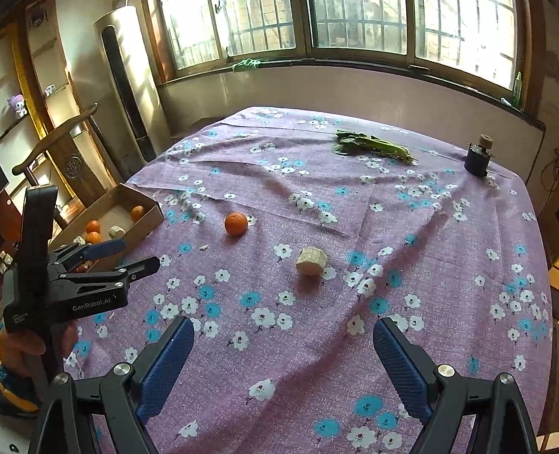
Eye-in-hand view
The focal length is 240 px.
Point (342,448) is how far from the camera? (in m) Number only.

0.143

Compare the depth of point (419,120) and point (327,392); which is closer to the camera?

point (327,392)

What's the straight distance from point (419,120) over to point (184,65)? (in m) Number only.

1.952

